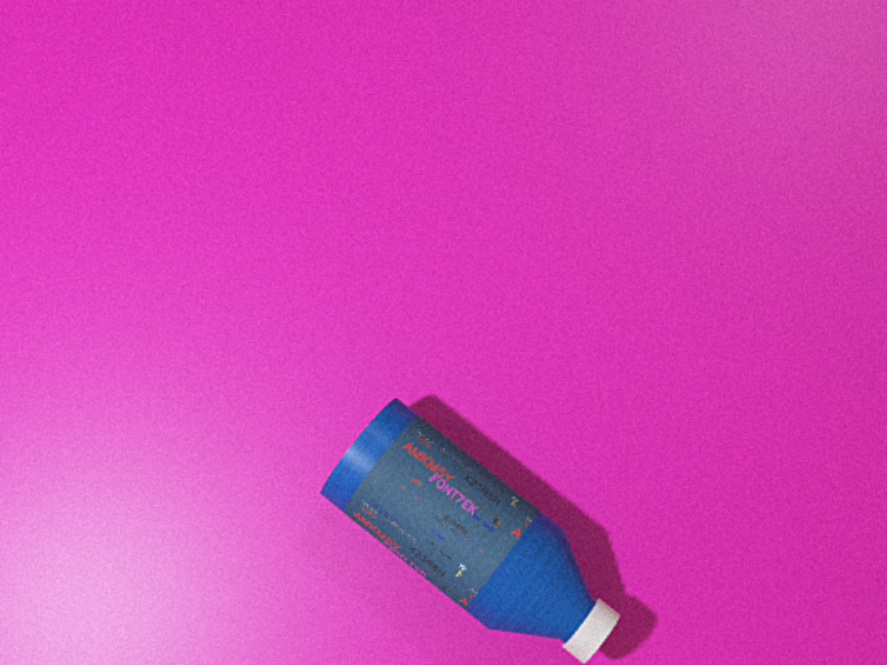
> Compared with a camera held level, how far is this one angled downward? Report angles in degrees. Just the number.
81
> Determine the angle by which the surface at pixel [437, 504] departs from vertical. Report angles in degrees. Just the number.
88
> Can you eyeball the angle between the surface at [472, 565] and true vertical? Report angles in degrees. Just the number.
68
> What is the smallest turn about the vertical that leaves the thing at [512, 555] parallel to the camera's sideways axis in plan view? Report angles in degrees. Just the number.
38
